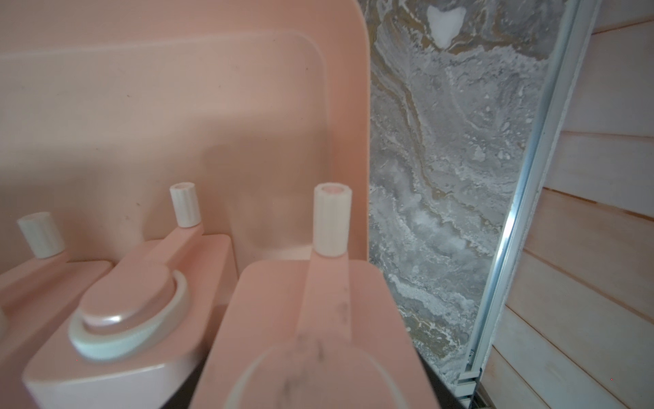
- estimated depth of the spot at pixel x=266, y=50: 114 mm
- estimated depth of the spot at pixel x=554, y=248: 220 mm
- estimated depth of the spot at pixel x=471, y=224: 171 mm
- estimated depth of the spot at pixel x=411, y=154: 147 mm
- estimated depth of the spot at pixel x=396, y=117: 138 mm
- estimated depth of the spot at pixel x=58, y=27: 96 mm
